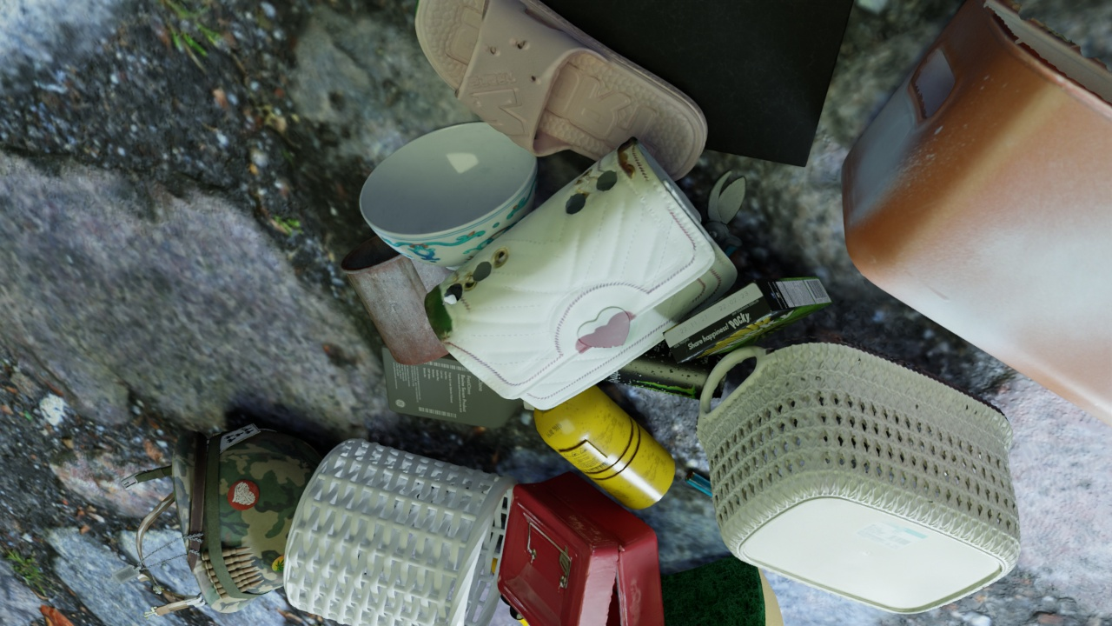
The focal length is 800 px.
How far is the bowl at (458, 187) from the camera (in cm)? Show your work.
Opposite edges: (385, 243), (513, 143)
Physical span ≈ 13.2 cm
Apparent span = sqrt((513 - 385)^2 + (243 - 143)^2) = 162 px
Distance = focal length * physical span / apparent span = 800 * 13.2 / 162 = 65.2 cm
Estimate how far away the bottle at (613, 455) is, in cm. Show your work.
Opposite edges: (559, 404), (663, 496)
Physical span ≈ 12.8 cm
Apparent span = sqrt((663 - 559)^2 + (496 - 404)^2) = 139 px
Distance = focal length * physical span / apparent span = 800 * 12.8 / 139 = 73.7 cm
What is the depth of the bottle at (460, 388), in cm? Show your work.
Opposite edges: (385, 380), (521, 402)
Physical span ≈ 13.7 cm
Apparent span = sqrt((521 - 385)^2 + (402 - 380)^2) = 138 px
Distance = focal length * physical span / apparent span = 800 * 13.7 / 138 = 79.4 cm
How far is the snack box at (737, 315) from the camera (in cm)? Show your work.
Opposite edges: (670, 352), (819, 279)
Physical span ≈ 12.9 cm
Apparent span = sqrt((819 - 670)^2 + (352 - 279)^2) = 166 px
Distance = focal length * physical span / apparent span = 800 * 12.9 / 166 = 62.2 cm
